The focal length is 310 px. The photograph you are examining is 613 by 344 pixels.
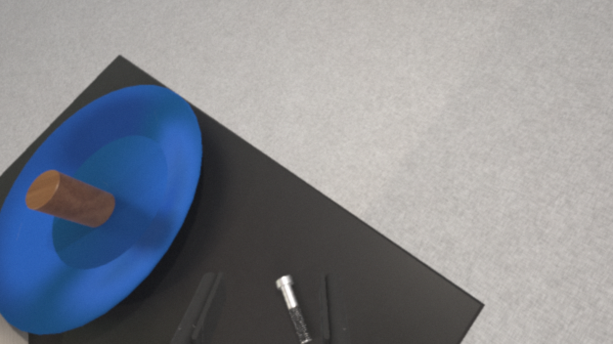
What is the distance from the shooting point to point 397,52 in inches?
48.89

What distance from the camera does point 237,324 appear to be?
0.758 ft

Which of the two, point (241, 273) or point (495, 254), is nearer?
point (241, 273)

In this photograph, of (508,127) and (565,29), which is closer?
(508,127)

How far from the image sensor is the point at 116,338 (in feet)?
0.847

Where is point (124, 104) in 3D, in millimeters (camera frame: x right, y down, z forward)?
(-212, -79, 363)

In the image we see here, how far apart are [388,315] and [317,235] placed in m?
0.074

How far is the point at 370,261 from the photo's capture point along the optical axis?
22.0cm

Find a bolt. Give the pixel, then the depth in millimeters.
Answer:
(293, 307), 214 millimeters

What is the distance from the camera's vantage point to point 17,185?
35.4cm

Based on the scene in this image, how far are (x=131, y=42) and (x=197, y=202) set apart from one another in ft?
6.877

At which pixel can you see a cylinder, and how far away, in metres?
[69, 199], 0.277 metres

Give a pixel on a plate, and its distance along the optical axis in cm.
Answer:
(117, 253), 29.1 cm

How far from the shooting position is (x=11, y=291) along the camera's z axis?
0.957 feet

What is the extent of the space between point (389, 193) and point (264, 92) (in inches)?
28.51

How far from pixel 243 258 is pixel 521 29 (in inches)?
51.54

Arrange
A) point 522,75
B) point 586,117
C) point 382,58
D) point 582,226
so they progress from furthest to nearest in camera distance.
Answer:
point 382,58
point 522,75
point 586,117
point 582,226

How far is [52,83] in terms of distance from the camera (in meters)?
2.048

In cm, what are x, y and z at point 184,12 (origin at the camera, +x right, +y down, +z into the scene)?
(-74.0, -96.6, 189.2)

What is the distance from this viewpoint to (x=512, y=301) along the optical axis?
791 mm
